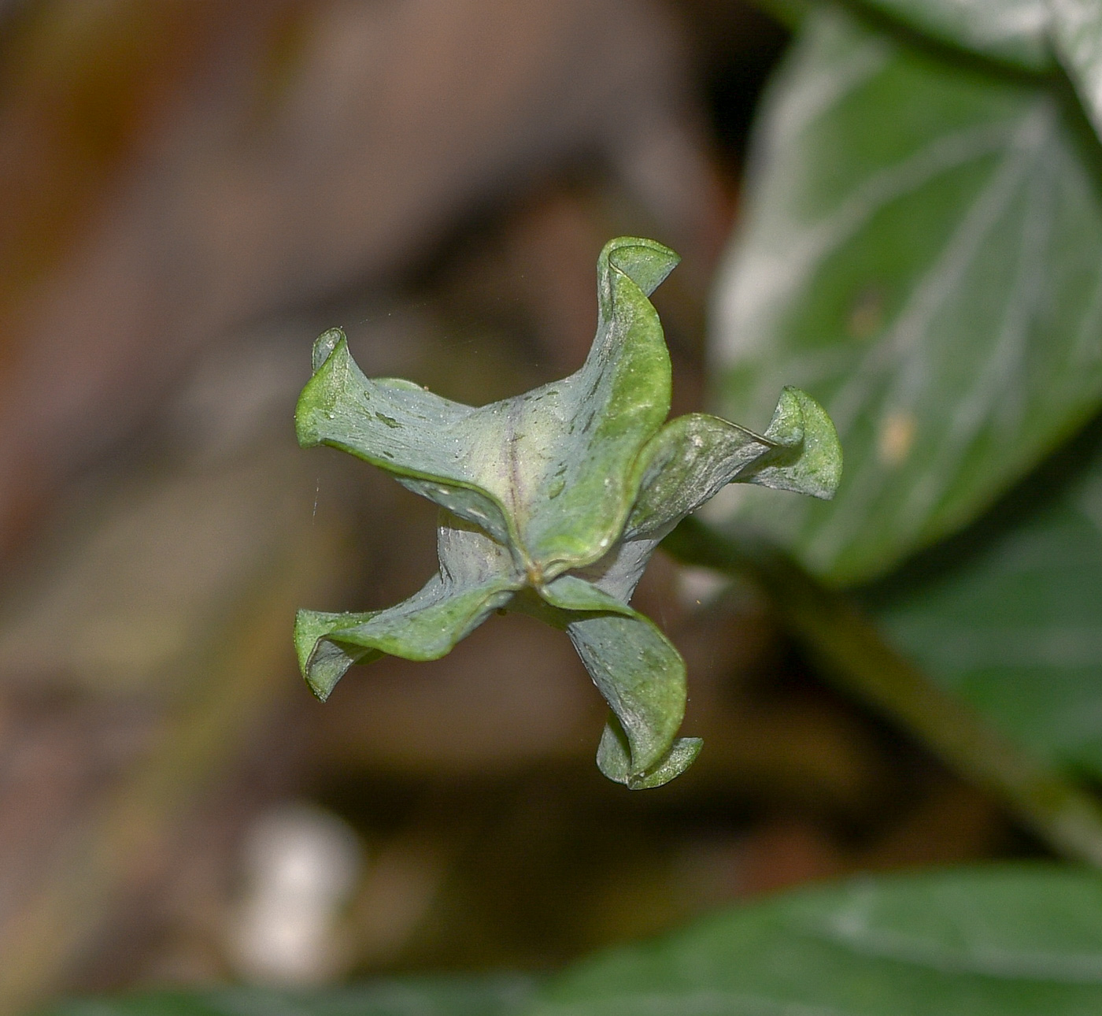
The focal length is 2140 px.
1. From where this photo was taken, how far away is the plant specimen?
11.0cm.
2. Looking at the plant specimen, how wide is it?
3.0cm.
